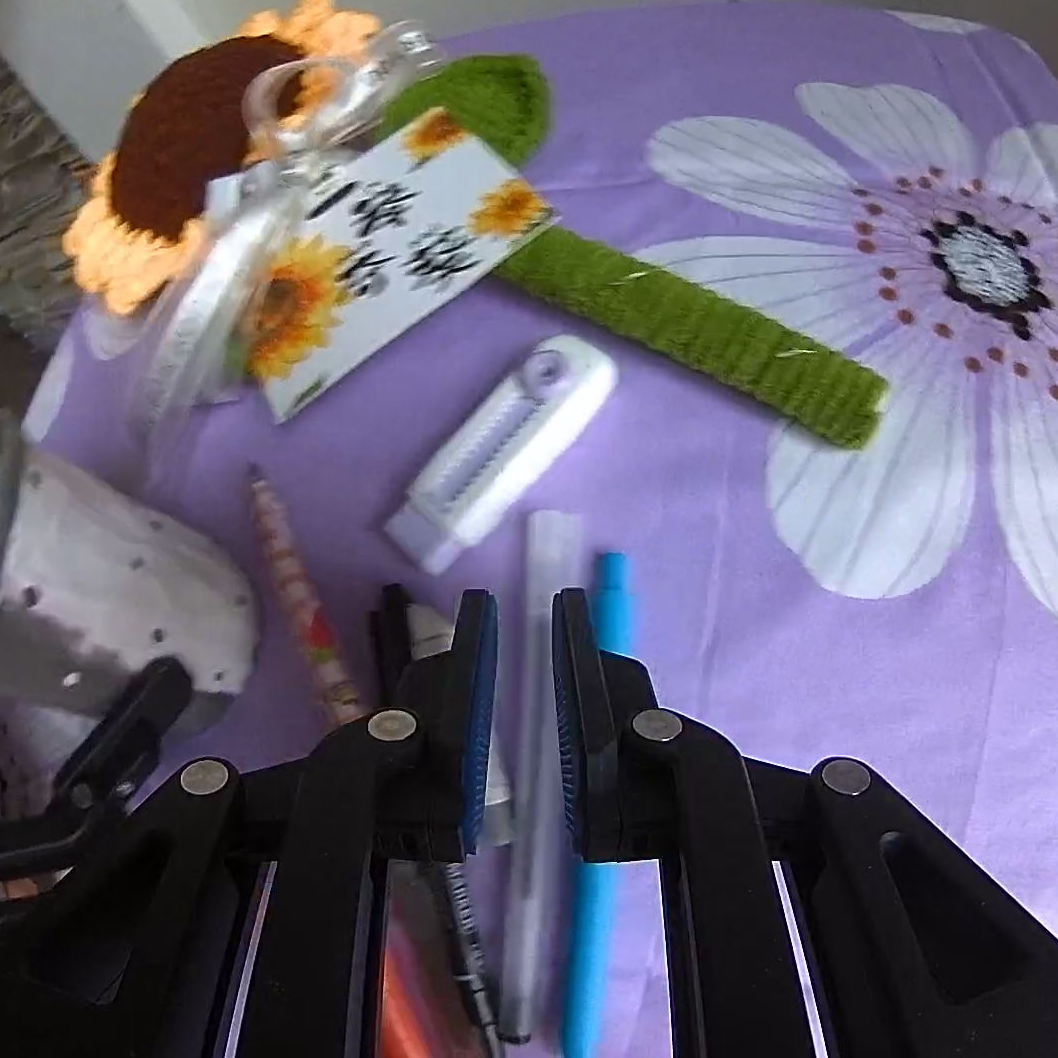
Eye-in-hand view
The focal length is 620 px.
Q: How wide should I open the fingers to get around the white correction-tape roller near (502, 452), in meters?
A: 0.026m
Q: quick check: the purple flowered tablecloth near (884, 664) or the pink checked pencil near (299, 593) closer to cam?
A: the purple flowered tablecloth
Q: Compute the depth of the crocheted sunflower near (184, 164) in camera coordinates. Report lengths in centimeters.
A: 22.8cm
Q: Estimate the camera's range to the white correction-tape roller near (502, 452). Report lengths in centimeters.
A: 16.7cm
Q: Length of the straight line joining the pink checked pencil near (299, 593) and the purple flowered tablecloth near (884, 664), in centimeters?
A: 16.3cm
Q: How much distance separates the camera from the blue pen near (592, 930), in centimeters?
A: 11.1cm
